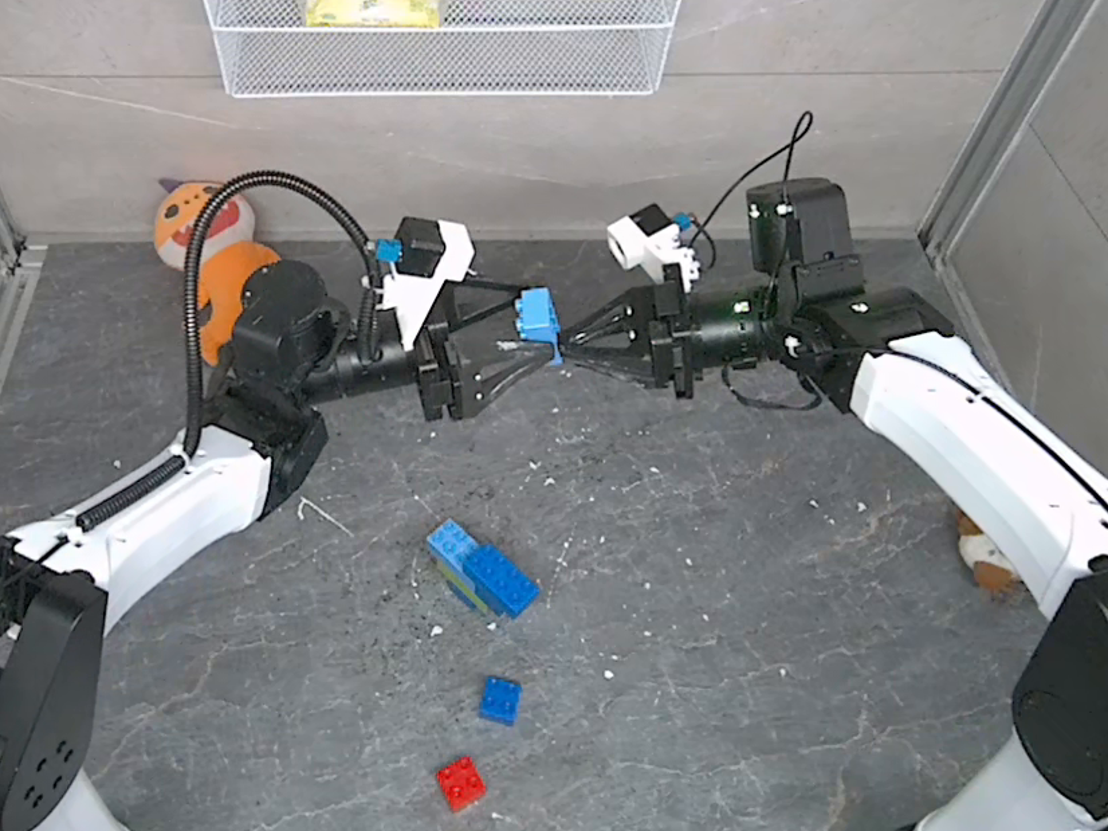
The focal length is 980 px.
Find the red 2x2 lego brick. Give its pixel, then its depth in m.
(462, 781), 0.812 m
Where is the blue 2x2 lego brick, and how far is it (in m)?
(501, 701), 0.850 m
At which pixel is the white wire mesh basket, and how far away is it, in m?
(349, 8), 0.883 m
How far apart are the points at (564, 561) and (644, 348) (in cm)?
33.2
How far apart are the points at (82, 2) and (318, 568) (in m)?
0.63
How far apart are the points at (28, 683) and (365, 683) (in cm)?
47.4
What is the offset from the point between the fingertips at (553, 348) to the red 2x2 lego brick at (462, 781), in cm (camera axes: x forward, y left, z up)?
6.2, 6.7, -36.2
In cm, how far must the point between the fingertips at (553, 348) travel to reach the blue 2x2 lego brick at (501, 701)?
32.7
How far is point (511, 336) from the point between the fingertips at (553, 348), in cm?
5.9
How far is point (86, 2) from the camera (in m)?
1.02
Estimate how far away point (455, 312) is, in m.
0.76
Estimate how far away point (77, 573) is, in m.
0.49
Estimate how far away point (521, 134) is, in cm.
115.2
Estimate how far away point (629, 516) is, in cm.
99.1
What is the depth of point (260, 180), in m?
0.62
